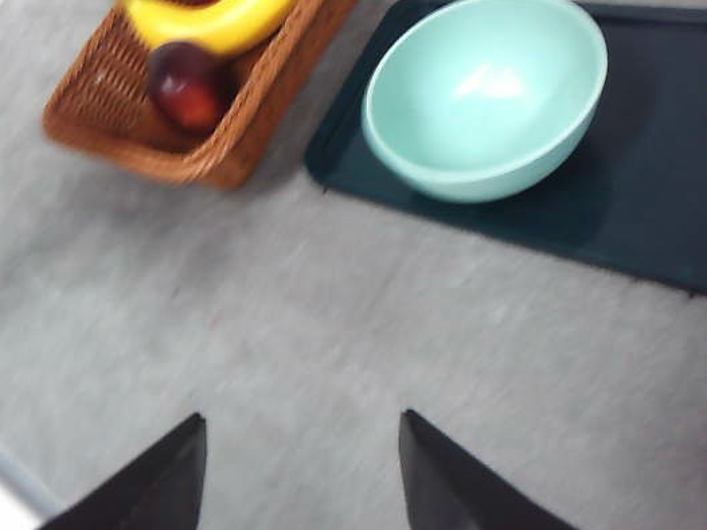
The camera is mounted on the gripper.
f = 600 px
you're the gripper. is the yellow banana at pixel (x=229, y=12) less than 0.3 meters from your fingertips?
no
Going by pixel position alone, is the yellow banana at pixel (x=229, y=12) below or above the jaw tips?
above
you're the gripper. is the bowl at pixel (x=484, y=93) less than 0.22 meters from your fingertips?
no
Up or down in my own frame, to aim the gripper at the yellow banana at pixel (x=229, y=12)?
up
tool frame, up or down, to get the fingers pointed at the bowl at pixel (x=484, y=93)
up
